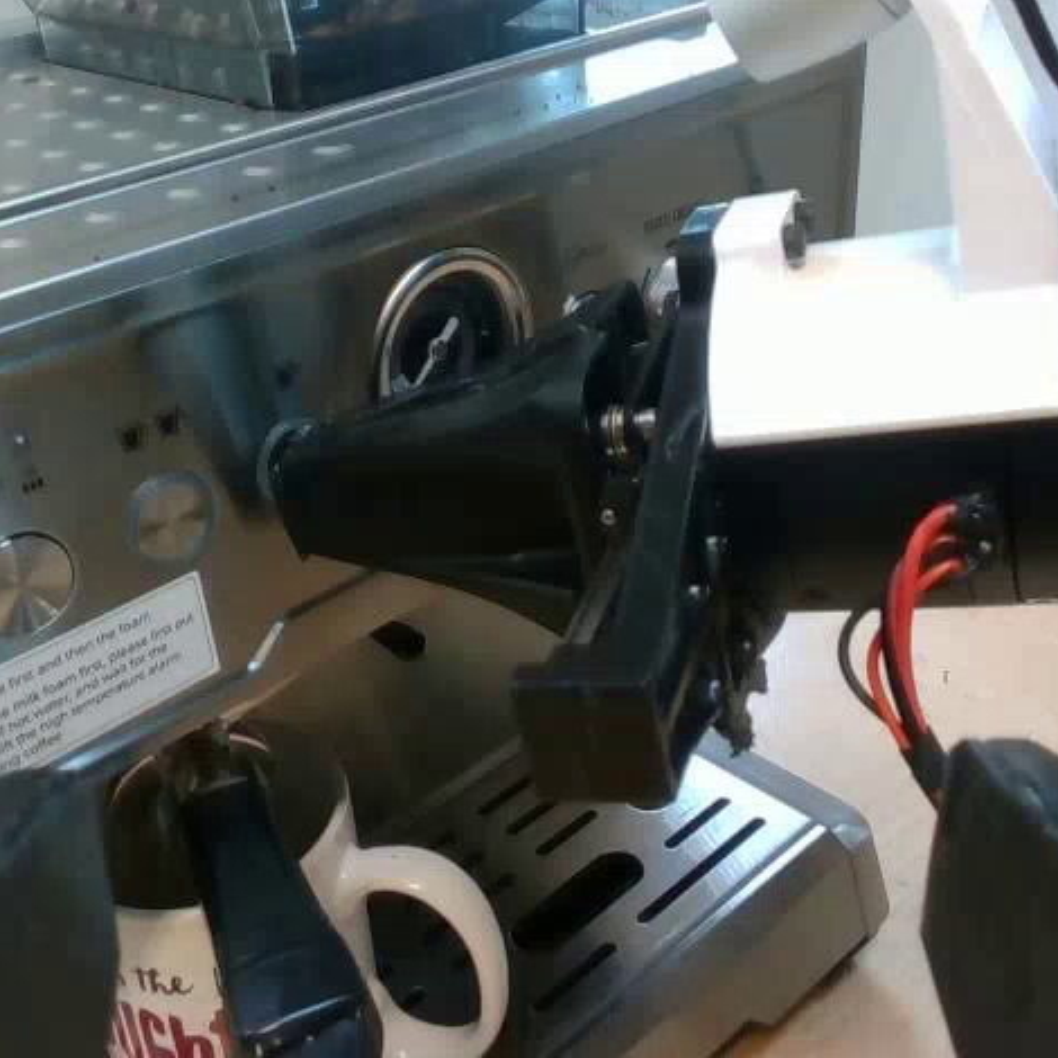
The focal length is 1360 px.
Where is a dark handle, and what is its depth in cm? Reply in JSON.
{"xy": [296, 996], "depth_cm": 25.2}
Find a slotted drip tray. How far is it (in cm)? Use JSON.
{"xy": [737, 888], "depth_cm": 46.1}
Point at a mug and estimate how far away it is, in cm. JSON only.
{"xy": [172, 1011], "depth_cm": 35.5}
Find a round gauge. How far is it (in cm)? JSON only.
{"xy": [451, 316], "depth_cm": 29.3}
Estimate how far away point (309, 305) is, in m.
0.27
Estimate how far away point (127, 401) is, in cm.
24.3
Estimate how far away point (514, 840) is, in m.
0.49
